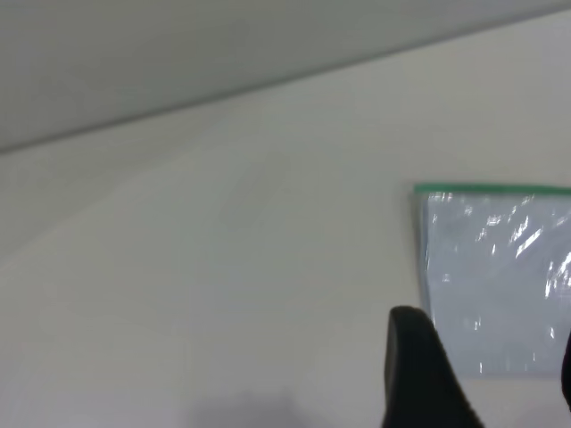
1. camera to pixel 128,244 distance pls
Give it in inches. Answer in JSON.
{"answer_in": 26.9}
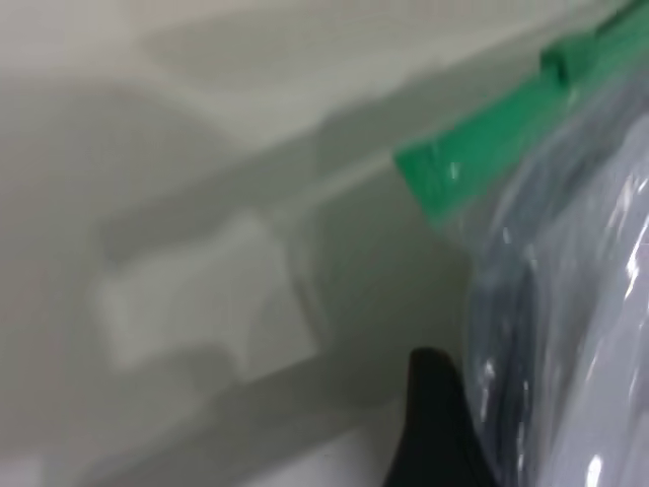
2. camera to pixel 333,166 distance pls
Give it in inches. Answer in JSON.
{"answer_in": 5.7}
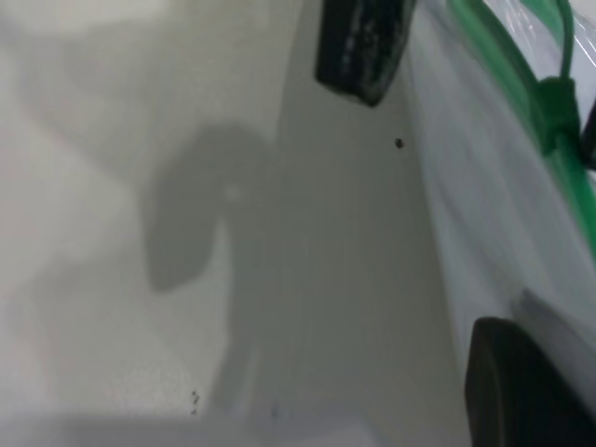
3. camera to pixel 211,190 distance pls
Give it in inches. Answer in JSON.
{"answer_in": 9.2}
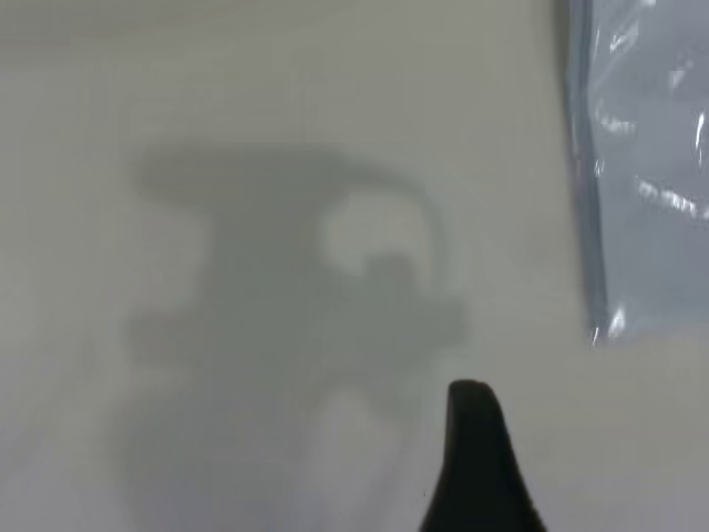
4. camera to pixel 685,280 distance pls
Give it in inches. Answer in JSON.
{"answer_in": 14.0}
